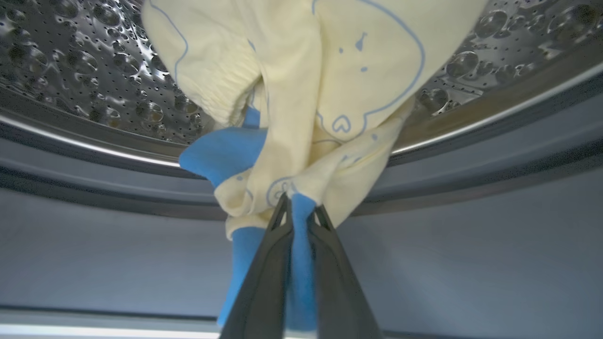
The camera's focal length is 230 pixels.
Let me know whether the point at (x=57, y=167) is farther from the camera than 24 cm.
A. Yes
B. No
B
